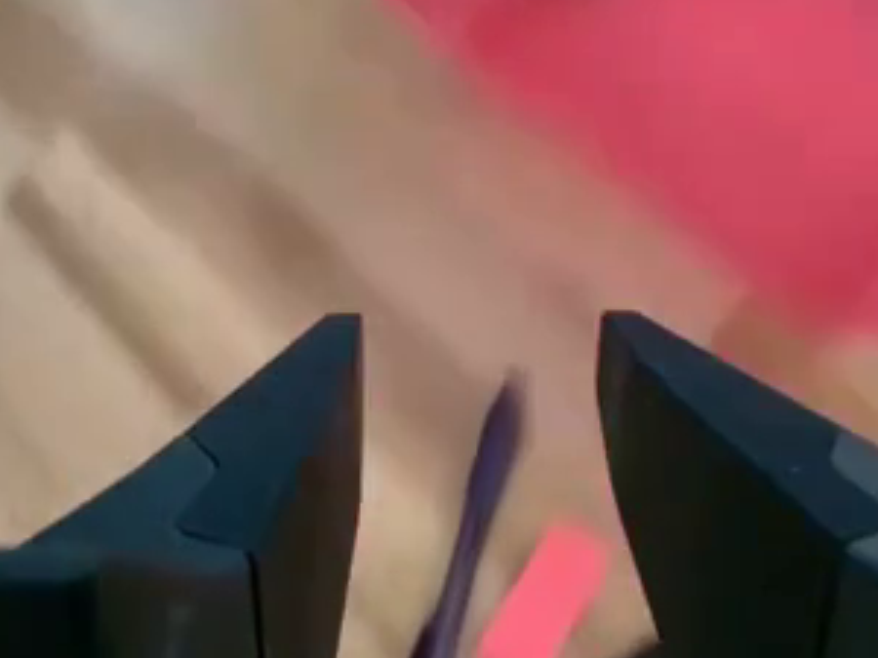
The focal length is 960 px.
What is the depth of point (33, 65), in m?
0.404
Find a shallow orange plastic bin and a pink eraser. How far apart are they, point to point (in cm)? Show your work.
Shallow orange plastic bin: at (823, 68), depth ≈ 31.4 cm
Pink eraser: at (554, 592), depth ≈ 29.3 cm
Difference across the image ≈ 18.8 cm
Depth difference = 31.4 - 29.3 = 2.1 cm
Straight-line distance = sqrt(difference across the image^2 + depth difference^2) = sqrt(18.8^2 + 2.1^2) = 18.9 cm
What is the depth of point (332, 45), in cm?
36.7
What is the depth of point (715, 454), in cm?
7.5
